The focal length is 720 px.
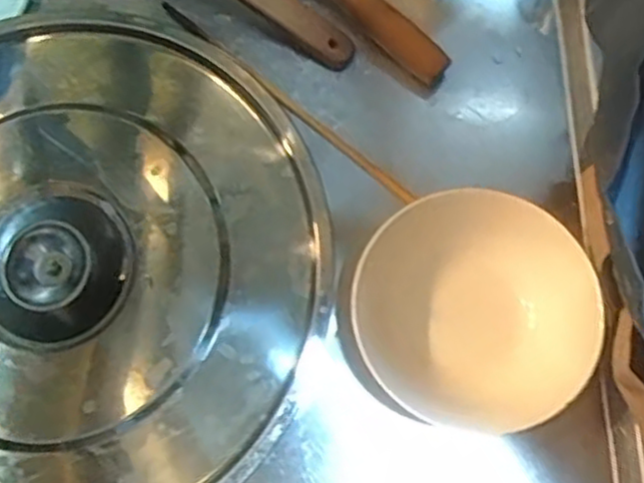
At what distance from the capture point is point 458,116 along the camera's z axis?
1.882 ft

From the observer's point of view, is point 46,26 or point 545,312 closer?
point 545,312

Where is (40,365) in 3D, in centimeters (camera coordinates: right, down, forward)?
(-19.8, 8.7, 49.6)

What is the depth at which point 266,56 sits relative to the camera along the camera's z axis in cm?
56.0

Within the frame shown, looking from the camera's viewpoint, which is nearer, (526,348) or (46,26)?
(526,348)

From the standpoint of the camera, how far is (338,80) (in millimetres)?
561

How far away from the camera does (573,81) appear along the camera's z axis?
557mm

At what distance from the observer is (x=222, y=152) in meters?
0.535

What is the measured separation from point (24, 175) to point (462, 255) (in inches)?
12.80

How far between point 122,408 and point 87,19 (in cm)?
30.0

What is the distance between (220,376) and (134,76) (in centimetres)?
23.7

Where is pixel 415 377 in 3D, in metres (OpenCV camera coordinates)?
(0.063, 0.092, 0.495)

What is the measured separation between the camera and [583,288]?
474mm

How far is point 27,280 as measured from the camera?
0.493 meters

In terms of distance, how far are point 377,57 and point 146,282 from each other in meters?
0.252

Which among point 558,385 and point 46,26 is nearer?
point 558,385

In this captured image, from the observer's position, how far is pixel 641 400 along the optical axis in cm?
42.8

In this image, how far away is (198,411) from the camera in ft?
1.617

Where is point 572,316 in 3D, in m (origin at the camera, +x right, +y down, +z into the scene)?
(0.160, 0.048, 0.473)

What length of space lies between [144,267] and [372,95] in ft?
0.718

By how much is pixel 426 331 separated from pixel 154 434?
0.655 feet
